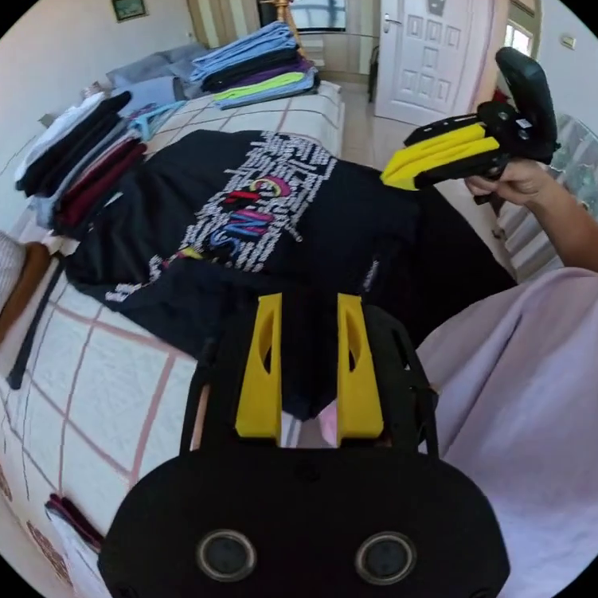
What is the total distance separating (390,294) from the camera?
0.37m

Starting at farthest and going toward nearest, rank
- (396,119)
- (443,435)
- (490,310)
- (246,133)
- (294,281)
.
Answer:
(396,119), (246,133), (294,281), (490,310), (443,435)

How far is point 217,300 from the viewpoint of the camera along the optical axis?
0.34 meters

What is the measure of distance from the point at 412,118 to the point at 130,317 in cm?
324.3

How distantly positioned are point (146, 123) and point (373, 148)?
6.109ft

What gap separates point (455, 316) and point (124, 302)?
57.4cm

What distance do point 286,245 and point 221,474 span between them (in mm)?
388

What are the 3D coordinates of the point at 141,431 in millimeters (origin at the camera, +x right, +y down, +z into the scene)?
(-246, 205, 260)

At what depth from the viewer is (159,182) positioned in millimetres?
494

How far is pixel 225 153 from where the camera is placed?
536 mm

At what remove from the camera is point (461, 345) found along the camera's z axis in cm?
24.2

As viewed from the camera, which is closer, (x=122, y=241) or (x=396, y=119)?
(x=122, y=241)

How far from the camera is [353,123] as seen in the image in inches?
80.77

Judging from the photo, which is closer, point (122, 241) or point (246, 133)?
point (122, 241)

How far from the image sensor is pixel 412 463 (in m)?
0.04

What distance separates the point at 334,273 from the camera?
1.298 feet

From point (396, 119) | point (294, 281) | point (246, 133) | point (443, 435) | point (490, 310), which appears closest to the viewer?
point (443, 435)

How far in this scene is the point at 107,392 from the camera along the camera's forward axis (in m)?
0.29

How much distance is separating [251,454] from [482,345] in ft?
0.92

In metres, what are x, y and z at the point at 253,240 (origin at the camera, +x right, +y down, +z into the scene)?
(-0.083, -0.108, 0.397)

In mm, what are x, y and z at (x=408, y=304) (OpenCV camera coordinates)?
(192, 9, 364)

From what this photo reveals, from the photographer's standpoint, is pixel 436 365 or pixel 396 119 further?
pixel 396 119

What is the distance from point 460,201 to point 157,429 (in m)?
2.13
